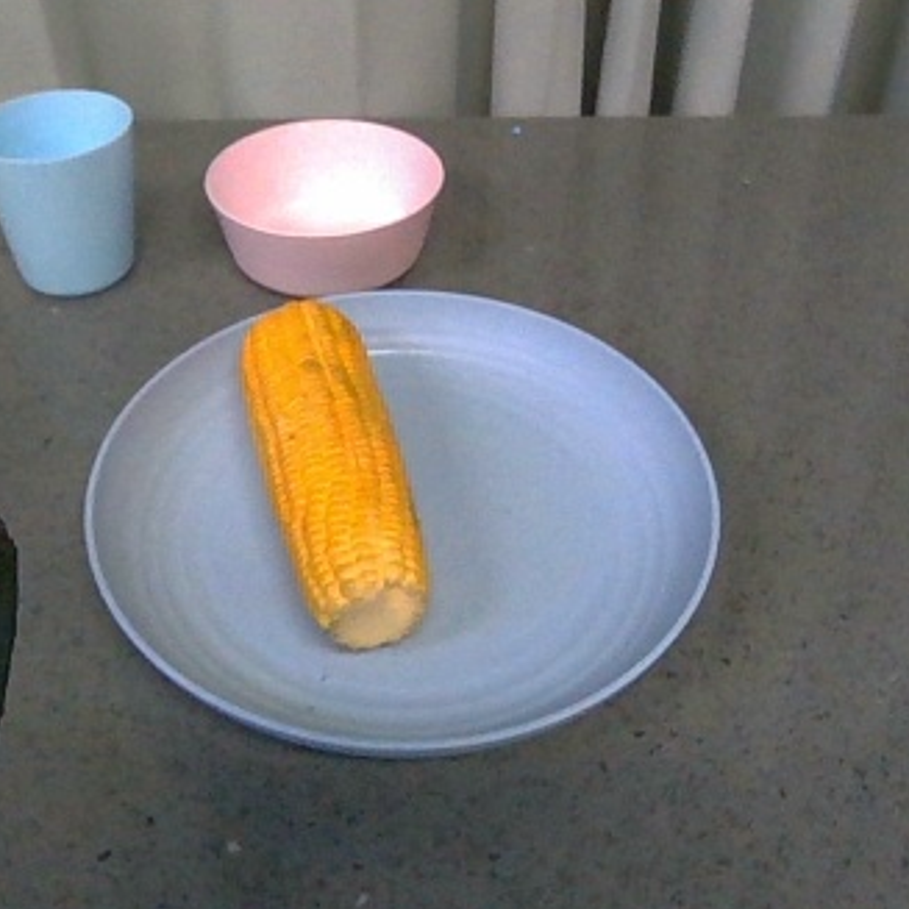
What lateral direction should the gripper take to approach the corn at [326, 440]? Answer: left
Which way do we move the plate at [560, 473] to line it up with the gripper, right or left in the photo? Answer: left
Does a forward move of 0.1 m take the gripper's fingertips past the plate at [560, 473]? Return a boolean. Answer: false
